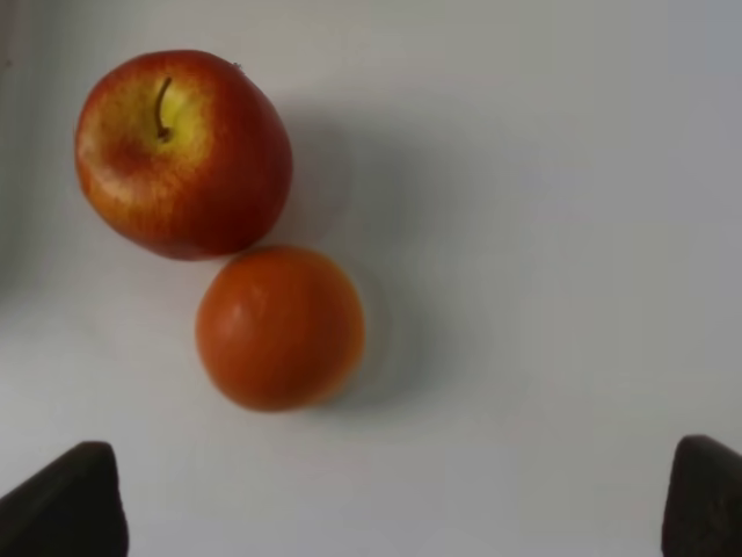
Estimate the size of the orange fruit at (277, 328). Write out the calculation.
Actual size ≈ 6.3 cm
Edge pixels: (197, 338), (362, 318)
Size in pixels = √((362 - 197)² + (338 - 318)²) = 166 px
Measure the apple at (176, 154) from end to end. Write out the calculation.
Actual size ≈ 7.8 cm
Edge pixels: (75, 154), (290, 154)
Size in pixels = 290 - 75 = 215 px
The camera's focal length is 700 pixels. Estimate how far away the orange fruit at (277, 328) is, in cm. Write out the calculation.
Depth = focal length × actual size / size in pixels = 700 × 6.3 / 166 = 26.6 cm
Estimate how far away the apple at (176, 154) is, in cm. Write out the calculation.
Depth = focal length × actual size / size in pixels = 700 × 7.8 / 215 = 25.4 cm
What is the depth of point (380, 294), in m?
0.300
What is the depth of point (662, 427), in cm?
28.1
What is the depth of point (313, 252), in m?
0.283
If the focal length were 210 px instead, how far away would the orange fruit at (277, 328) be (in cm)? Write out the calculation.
Depth = focal length × actual size / size in pixels = 210 × 6.3 / 166 = 8.0 cm
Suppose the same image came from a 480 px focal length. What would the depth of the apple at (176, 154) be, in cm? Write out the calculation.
Depth = focal length × actual size / size in pixels = 480 × 7.8 / 215 = 17.4 cm
